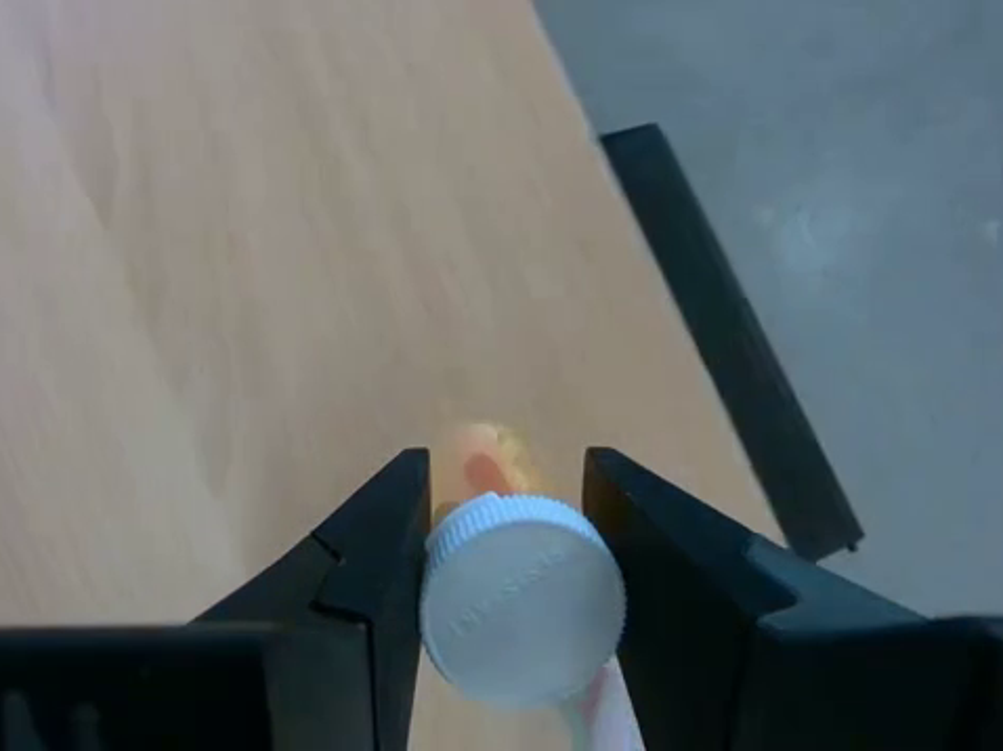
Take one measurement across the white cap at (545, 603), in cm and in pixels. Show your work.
Physical size ≈ 2.5 cm
Opposite edges: (424, 591), (624, 612)
Size in the image = √((624 − 424)² + (612 − 591)²) = 201 px
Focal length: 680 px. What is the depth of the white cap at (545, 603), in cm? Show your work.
Depth = focal length × physical size / size in the image = 680 × 2.5 / 201 = 8.5 cm
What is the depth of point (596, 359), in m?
0.161
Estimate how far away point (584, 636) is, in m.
0.085
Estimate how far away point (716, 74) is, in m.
1.127
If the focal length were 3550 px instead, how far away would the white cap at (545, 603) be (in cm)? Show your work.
Depth = focal length × physical size / size in the image = 3550 × 2.5 / 201 = 44.2 cm
